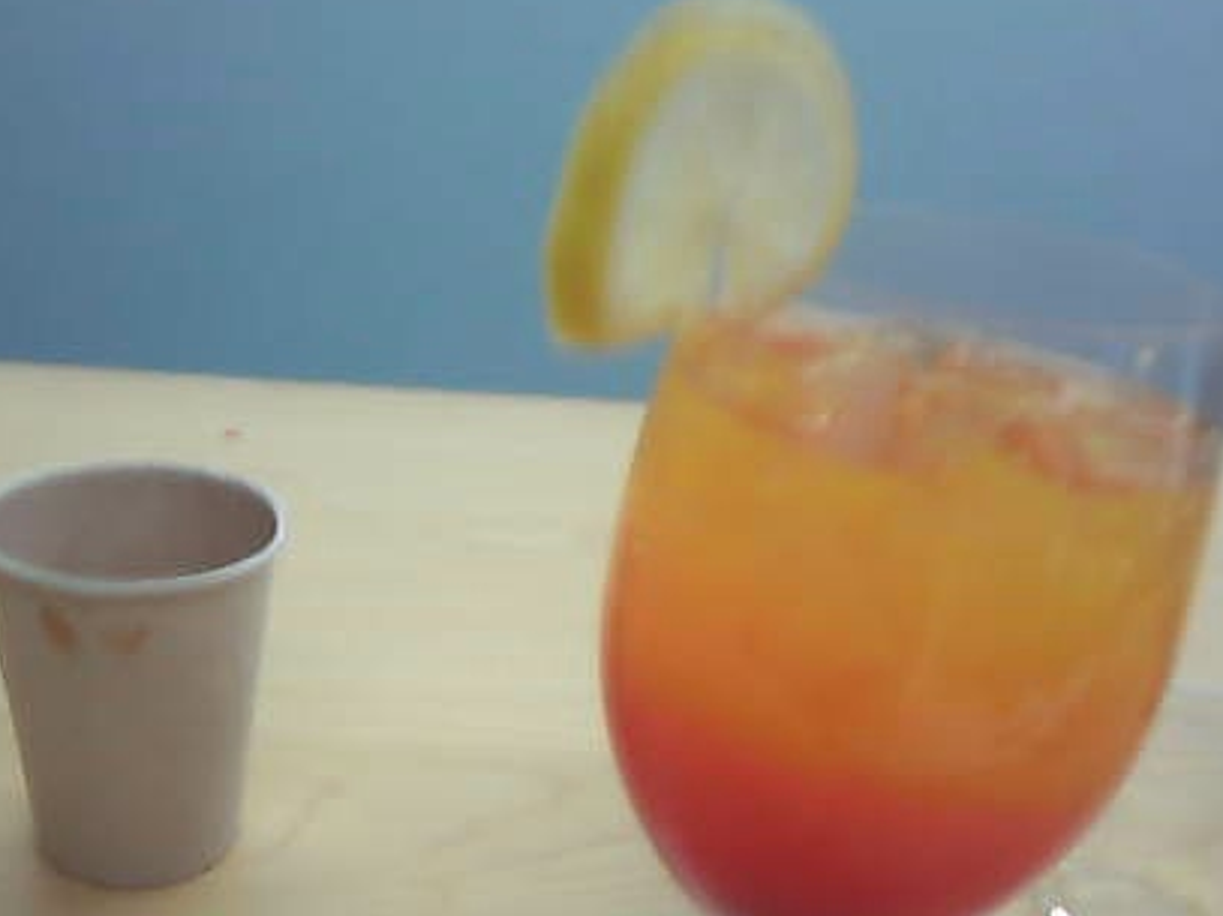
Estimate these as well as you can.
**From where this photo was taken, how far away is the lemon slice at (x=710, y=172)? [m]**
0.169 m

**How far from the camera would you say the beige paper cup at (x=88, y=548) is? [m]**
0.361 m

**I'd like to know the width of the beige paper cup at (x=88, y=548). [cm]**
5.9 cm

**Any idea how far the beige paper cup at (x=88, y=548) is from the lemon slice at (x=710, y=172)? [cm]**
23.6 cm

